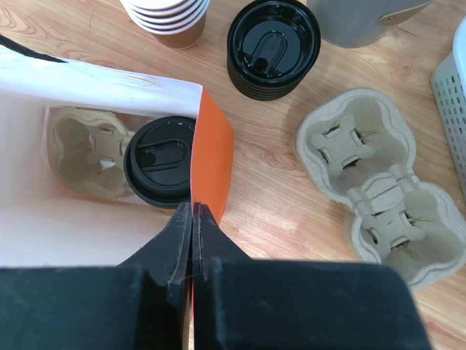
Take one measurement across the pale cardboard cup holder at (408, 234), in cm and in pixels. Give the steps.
True size ≈ 21.3 cm
Edges: (330, 101), (435, 281)
Apparent size = √((435 − 330)² + (281 − 101)²) = 208 px
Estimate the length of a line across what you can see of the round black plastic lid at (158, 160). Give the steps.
True size ≈ 7.8 cm
Edges: (155, 205), (161, 118)
Apparent size = √((161 − 155)² + (205 − 118)²) = 87 px
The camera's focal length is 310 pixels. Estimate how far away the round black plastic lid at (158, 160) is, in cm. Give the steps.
Depth = focal length × true size / apparent size = 310 × 7.8 / 87 = 27.8 cm
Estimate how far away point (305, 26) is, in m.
0.303
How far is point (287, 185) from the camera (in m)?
0.389
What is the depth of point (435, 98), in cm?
35.4
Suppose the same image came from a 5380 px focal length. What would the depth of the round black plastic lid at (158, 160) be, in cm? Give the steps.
Depth = focal length × true size / apparent size = 5380 × 7.8 / 87 = 482.3 cm
